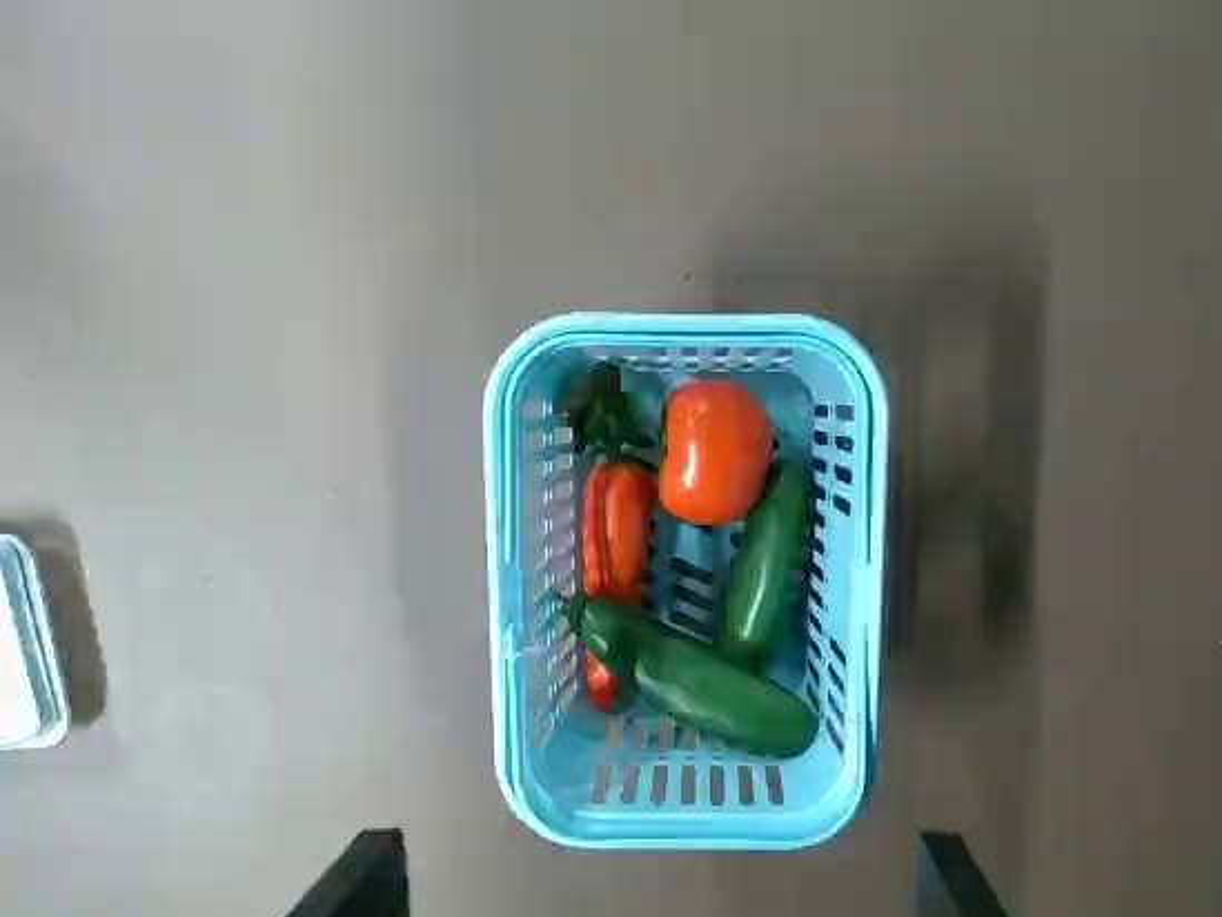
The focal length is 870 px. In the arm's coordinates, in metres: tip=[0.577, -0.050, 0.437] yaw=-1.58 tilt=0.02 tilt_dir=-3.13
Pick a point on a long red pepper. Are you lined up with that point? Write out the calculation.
Long red pepper: pixel (617, 533)
Going straight down, the gripper lands at: (704, 532)
Offset right in the picture ≈ -0.054 m
Offset up in the picture ≈ 0.006 m
Picture right, in the arm's axes = (cos(yaw), sin(yaw)) = (cos(-1.58), sin(-1.58)) = (-0.009, -1.000)
Picture up, in the arm's axes = (-sin(yaw), cos(yaw)) = (1.000, -0.009)
Move = offset right × picture right + offset up × picture up = -0.054 × (-0.009, -1.000) + 0.006 × (1.000, -0.009) = (0.006, 0.054) m
Goal = tip + move = (0.577, -0.050) + (0.006, 0.054) = (0.583, 0.004) m
Length of the move = √(0.006² + 0.054²) = 0.054 m
Lined up (within 0.02 m)? 0.054 ≥ 0.02, so no
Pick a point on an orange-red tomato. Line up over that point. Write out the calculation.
Orange-red tomato: pixel (713, 452)
Going straight down, the gripper lands at: (704, 532)
Offset right in the picture ≈ 0.006 m
Offset up in the picture ≈ 0.057 m
Picture right, in the arm's axes = (cos(yaw), sin(yaw)) = (cos(-1.58), sin(-1.58)) = (-0.009, -1.000)
Picture up, in the arm's axes = (-sin(yaw), cos(yaw)) = (1.000, -0.009)
Move = offset right × picture right + offset up × picture up = 0.006 × (-0.009, -1.000) + 0.057 × (1.000, -0.009) = (0.057, -0.007) m
Goal = tip + move = (0.577, -0.050) + (0.057, -0.007) = (0.634, -0.057) m
Length of the move = √(0.057² + (-0.007)²) = 0.057 m
Lined up before the move (within 0.02 m)? 0.057 ≥ 0.02, so no
